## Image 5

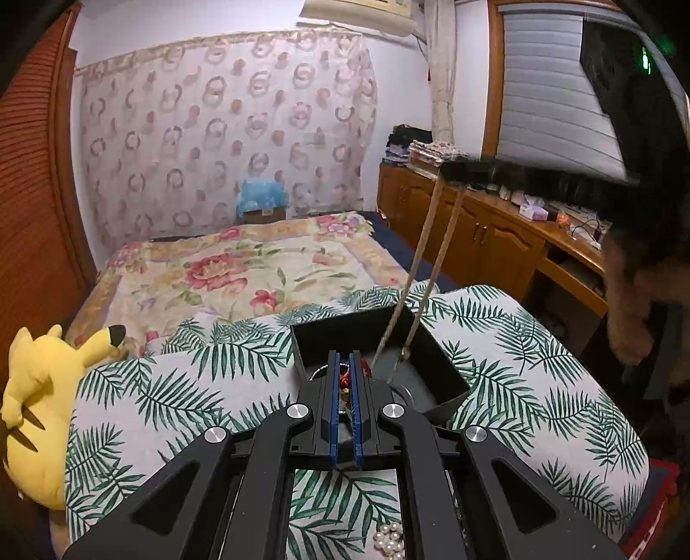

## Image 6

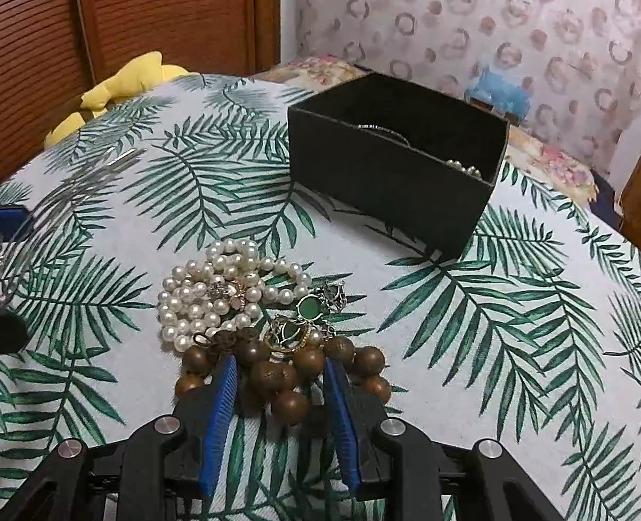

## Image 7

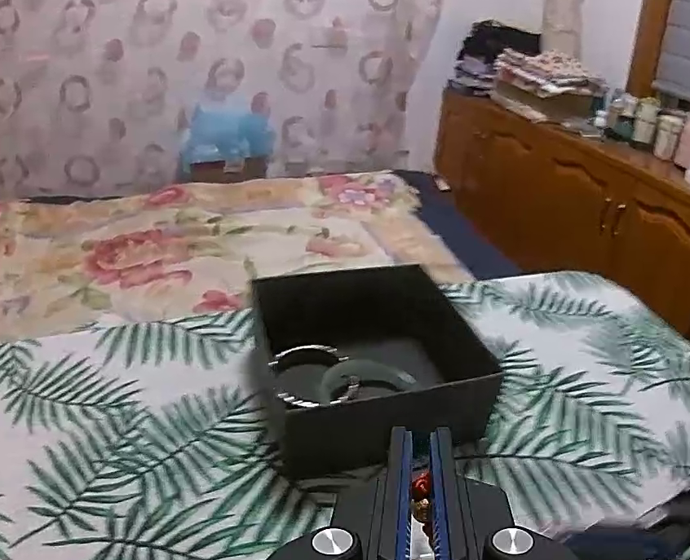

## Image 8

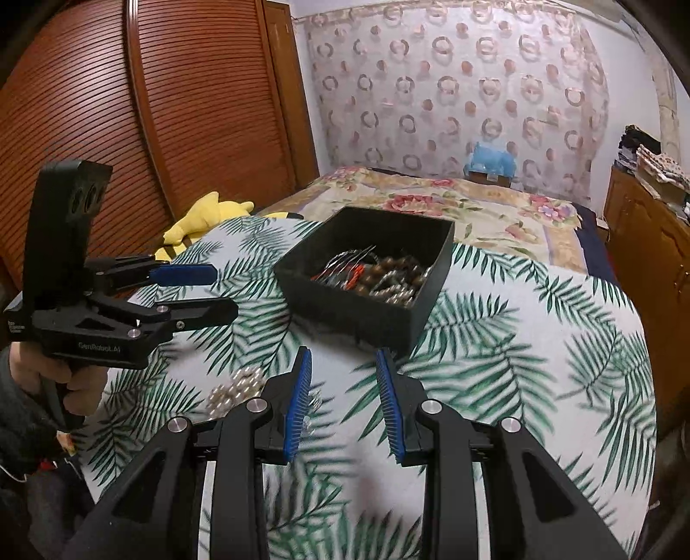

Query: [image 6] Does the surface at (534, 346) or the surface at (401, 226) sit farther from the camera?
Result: The surface at (401, 226)
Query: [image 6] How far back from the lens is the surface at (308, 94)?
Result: 0.349 metres
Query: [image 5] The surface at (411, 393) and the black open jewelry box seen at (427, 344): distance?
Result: 0.055 metres
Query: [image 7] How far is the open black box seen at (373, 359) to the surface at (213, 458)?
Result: 0.139 metres
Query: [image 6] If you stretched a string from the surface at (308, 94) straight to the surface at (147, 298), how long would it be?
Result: 0.299 metres
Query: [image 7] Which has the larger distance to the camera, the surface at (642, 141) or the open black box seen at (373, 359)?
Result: The surface at (642, 141)
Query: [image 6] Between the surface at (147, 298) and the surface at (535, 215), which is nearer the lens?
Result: The surface at (147, 298)
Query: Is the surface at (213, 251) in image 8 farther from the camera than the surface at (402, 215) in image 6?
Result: Yes
